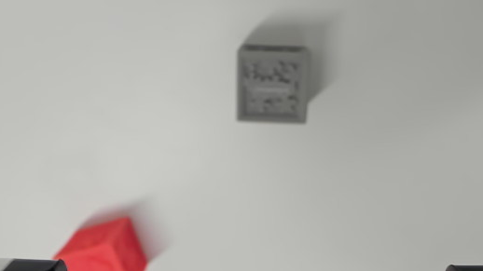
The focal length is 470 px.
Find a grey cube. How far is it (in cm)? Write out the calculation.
Location: (272, 74)
Edge pixels: (238, 82), (307, 84)
Size in pixels = √((307 − 238)² + (84 − 82)²) = 69 px
True size ≈ 5.2 cm
Distance from the camera = focal length × true size / size in pixels = 470 × 5.2 / 69 = 35.4 cm
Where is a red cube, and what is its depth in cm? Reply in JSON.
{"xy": [104, 260], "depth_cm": 40.5}
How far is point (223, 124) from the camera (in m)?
0.417
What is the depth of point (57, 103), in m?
0.414
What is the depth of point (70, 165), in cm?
43.1
